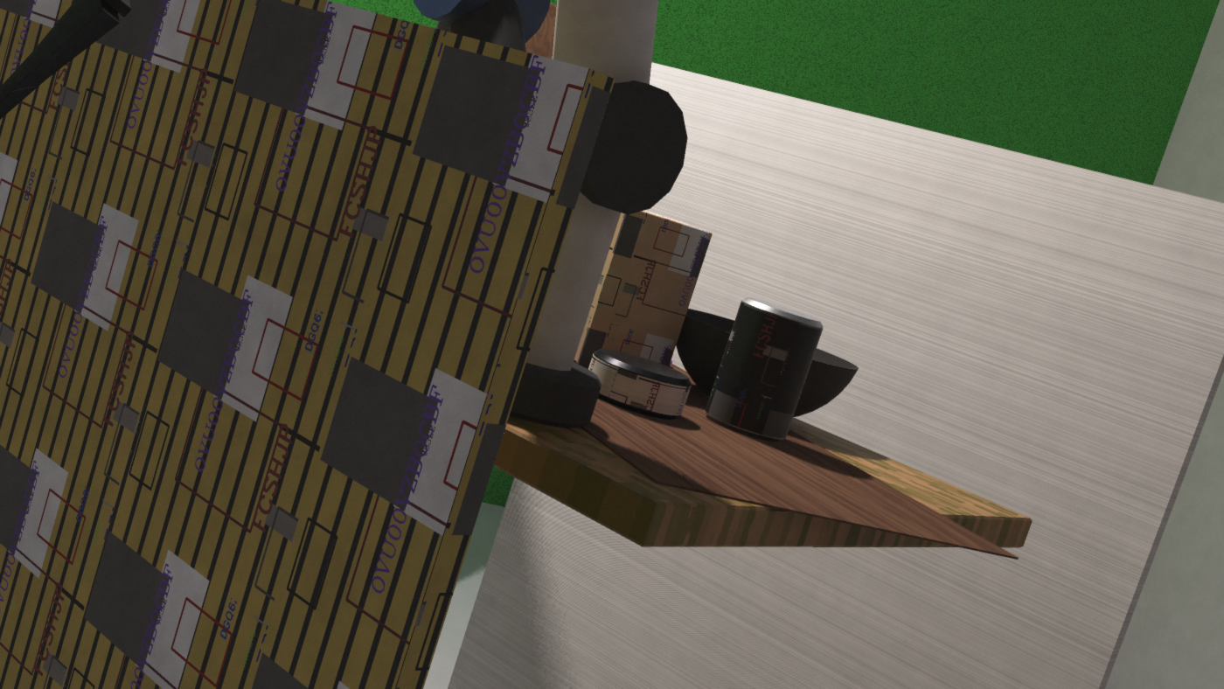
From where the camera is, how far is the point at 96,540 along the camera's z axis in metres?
0.894

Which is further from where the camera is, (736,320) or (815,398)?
(815,398)

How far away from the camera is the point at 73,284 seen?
0.946 metres

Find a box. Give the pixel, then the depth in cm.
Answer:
[644, 288], 131.0 cm

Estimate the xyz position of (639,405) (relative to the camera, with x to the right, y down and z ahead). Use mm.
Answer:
(22, 49, 1133)

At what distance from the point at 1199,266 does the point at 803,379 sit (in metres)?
0.552

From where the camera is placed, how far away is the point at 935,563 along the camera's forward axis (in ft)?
5.422

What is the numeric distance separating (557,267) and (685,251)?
370 millimetres

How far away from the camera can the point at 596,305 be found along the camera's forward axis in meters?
1.296

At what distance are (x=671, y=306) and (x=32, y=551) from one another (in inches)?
23.96

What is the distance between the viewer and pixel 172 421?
0.856 meters

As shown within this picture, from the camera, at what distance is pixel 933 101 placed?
4.376 m

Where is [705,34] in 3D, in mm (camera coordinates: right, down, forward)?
(271, -892, 4079)

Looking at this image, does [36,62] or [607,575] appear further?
[607,575]

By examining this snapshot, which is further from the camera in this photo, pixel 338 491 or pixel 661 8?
pixel 661 8

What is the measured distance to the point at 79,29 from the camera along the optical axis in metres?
0.702

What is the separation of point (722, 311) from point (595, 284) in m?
0.909

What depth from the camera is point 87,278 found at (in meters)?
0.935
